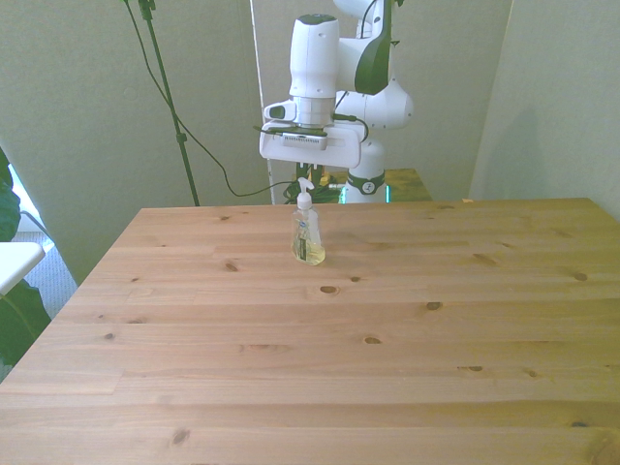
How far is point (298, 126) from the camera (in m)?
0.706
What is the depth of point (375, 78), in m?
0.700
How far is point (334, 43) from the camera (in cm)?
63.8
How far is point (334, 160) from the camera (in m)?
0.727
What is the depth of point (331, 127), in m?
0.702
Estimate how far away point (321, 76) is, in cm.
64.9
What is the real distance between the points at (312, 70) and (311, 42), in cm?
4.2
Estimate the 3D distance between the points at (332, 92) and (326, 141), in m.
0.088
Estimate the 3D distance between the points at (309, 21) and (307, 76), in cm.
8.2
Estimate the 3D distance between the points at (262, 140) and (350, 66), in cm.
21.3
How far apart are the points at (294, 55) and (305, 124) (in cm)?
11.4
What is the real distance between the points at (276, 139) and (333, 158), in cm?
11.7
